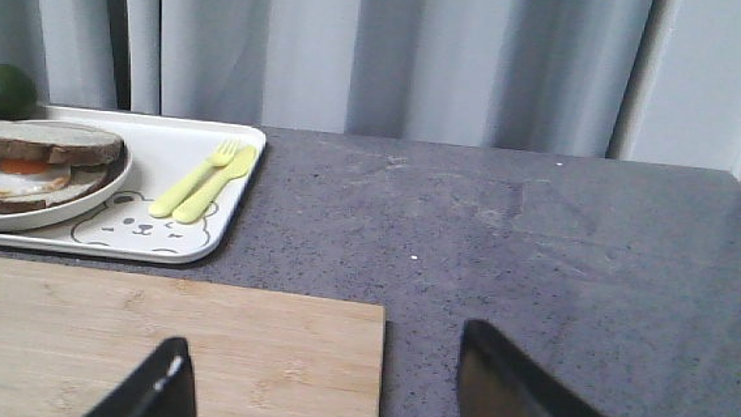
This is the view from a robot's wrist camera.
Depth estimate for the white tray at pixel column 173, row 237, please.
0.541 m
is the white tray at pixel column 173, row 237 left of the jaws
Yes or no?
Yes
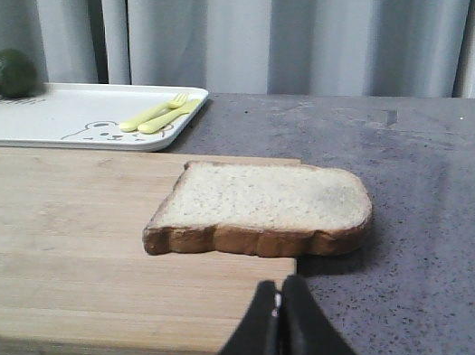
Depth estimate for the bread, please.
0.291 m
is the bread left of the jaws
Yes or no?
Yes
